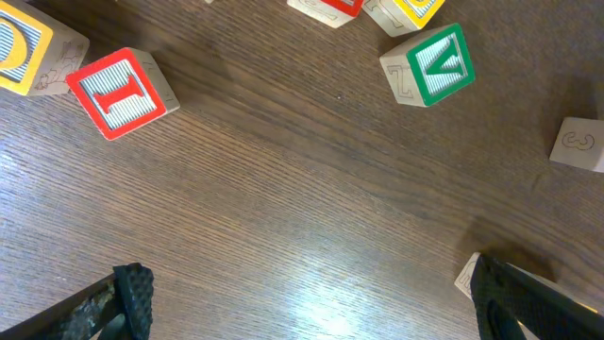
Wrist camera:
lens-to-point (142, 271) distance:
8.5 centimetres
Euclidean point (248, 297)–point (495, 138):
19.4 centimetres
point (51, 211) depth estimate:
16.6 centimetres
